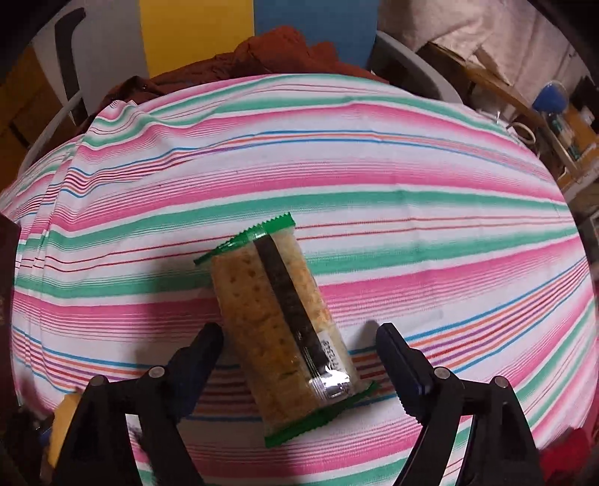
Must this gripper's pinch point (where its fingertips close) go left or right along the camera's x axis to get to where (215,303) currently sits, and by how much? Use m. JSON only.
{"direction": "left", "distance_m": 0.044}

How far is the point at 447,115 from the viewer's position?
0.587ft

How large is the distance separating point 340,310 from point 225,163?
0.385 ft

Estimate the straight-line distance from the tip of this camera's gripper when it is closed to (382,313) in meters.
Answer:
0.05

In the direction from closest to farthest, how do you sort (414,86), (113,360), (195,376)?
(195,376)
(113,360)
(414,86)

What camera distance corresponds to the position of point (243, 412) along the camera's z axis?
0.305ft

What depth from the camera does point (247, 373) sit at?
0.09 m

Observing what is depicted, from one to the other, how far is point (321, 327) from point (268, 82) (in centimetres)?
21.9

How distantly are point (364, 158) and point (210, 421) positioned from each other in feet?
0.61

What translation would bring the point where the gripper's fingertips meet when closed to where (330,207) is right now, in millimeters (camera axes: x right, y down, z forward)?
(18, -68, 2)

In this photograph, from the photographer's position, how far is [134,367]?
9.5 centimetres

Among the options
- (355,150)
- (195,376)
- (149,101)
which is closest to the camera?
(195,376)

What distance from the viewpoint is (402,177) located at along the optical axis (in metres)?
0.14

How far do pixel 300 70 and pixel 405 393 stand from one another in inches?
11.19

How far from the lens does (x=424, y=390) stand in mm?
61

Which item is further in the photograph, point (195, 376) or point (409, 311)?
point (409, 311)

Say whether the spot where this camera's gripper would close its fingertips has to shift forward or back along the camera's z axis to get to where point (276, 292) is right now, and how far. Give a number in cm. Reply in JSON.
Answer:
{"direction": "back", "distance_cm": 4.0}

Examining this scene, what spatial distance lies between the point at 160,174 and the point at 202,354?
0.423 ft

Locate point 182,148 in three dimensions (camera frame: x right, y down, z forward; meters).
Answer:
(-0.089, -0.087, 0.145)

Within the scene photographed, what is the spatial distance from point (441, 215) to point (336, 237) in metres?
0.08

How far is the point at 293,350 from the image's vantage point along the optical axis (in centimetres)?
8.2

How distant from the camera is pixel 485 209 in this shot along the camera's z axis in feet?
0.46

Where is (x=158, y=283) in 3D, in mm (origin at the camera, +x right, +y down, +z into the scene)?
(-79, 12, 112)

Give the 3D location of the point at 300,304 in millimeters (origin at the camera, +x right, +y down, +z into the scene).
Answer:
(1, 16, 88)

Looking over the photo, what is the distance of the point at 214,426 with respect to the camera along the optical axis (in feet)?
0.29

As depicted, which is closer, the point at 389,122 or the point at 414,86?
the point at 389,122

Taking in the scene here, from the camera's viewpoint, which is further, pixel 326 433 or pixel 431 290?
pixel 431 290
